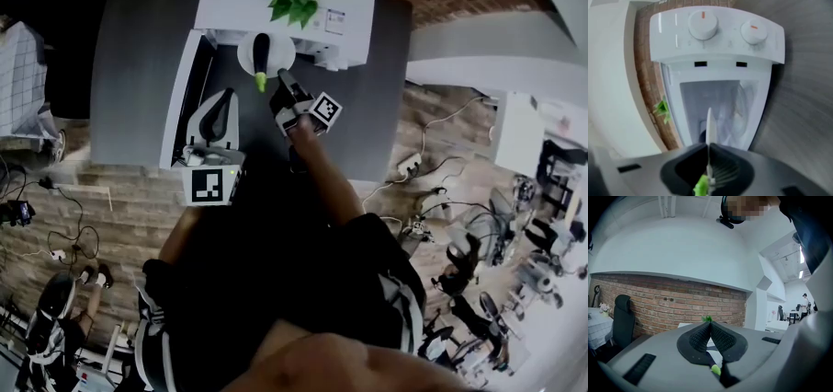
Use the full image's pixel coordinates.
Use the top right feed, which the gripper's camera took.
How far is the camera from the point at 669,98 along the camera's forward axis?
0.475 ft

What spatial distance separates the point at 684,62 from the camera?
0.127m

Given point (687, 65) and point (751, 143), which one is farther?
point (751, 143)

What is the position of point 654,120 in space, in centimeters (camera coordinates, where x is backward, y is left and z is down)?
(-58.7, 52.1, 19.2)

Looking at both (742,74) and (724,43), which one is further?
(742,74)

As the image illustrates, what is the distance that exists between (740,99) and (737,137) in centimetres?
14.5

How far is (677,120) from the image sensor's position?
0.538 feet

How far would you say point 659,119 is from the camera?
58.9cm

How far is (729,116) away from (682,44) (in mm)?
357

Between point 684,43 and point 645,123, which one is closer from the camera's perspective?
point 684,43

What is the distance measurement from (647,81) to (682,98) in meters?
0.543

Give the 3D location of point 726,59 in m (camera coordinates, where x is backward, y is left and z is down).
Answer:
(-0.130, -0.029, -0.069)

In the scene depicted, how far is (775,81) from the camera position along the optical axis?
0.503 feet

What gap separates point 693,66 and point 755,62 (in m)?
0.121

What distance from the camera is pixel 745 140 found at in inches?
8.84

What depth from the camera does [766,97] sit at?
17.3 cm

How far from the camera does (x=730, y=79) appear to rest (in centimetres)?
14.9

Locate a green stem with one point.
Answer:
(702,186)
